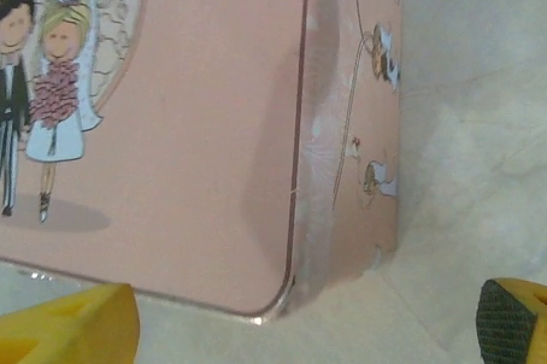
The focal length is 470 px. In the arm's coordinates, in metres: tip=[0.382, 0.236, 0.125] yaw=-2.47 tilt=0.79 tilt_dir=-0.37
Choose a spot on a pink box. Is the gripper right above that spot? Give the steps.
Pink box: at (159, 58)
Going straight down, the gripper lands at: (434, 265)
Gap right in the image ≈ -0.066 m
Gap up in the image ≈ 0.071 m
Image right, in the arm's axes = (cos(yaw), sin(yaw)) = (cos(-2.47), sin(-2.47)) = (-0.783, -0.622)
Image up, in the arm's axes = (-sin(yaw), cos(yaw)) = (0.622, -0.783)
Move = gap right · image right + gap up · image up = -0.066 · (-0.783, -0.622) + 0.071 · (0.622, -0.783) = (0.096, -0.015) m
Target = tip + move = (0.382, 0.236) + (0.096, -0.015) = (0.478, 0.221) m
Length of the move = √(0.096² + (-0.015)²) = 0.097 m
Lined up (within 0.02 m)? 0.097 ≥ 0.02, so no
